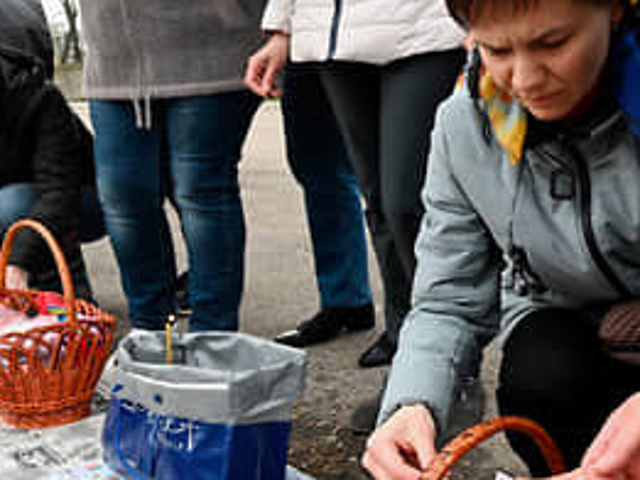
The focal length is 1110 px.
Say the depth of the wicker basket at column 40, row 353. (Unit: feet) Answer in JSON. Answer: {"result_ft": 7}
Which one is less deep in the scene, the surface at column 604, row 118 or the blue cooler bag at column 204, row 424? Answer in JSON. Answer: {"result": "surface at column 604, row 118"}
What's the distance to the surface at column 6, row 375 from the camera position? (Unit: feet) Answer in JSON. Answer: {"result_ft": 7}
Range to the surface at column 364, row 82? (Unit: feet) Answer in JSON. Answer: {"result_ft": 7}
Tell me how far into the scene the surface at column 192, row 405 sits, measured from the camera. (Unit: feet) Answer in JSON. Answer: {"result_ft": 6}
